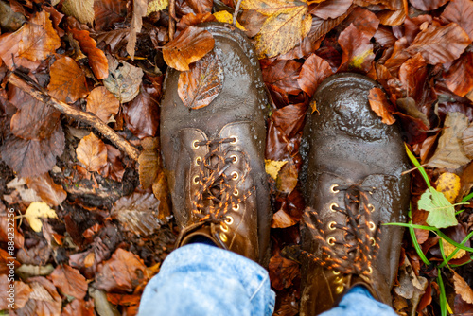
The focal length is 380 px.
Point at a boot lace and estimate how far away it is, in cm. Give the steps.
Pixel: (353, 235)
Endpoints: (342, 272), (352, 185)
Size in pixels = √((352 - 342)² + (272 - 185)²) = 88 px
Actual size ≈ 8.9 cm
Depth = focal length × actual size / size in pixels = 380 × 8.9 / 88 = 38.4 cm
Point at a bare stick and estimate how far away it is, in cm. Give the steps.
Pixel: (74, 114)
Endpoints: (8, 75), (139, 153)
Size in pixels = √((139 - 8)² + (153 - 75)²) = 152 px
Actual size ≈ 16.2 cm
Depth = focal length × actual size / size in pixels = 380 × 16.2 / 152 = 40.5 cm
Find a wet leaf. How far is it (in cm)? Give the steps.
Pixel: (201, 82)
Endpoints: (185, 105), (218, 56)
Size in pixels = √((218 - 185)² + (105 - 56)²) = 59 px
Actual size ≈ 6.3 cm
Depth = focal length × actual size / size in pixels = 380 × 6.3 / 59 = 40.6 cm
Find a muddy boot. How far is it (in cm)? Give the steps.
Pixel: (220, 153)
Endpoints: (218, 25), (224, 248)
Size in pixels = √((224 - 218)² + (248 - 25)²) = 223 px
Actual size ≈ 24.3 cm
Depth = focal length × actual size / size in pixels = 380 × 24.3 / 223 = 41.4 cm
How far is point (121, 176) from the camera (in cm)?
42.9
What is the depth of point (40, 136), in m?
0.41
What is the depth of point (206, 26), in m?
0.40
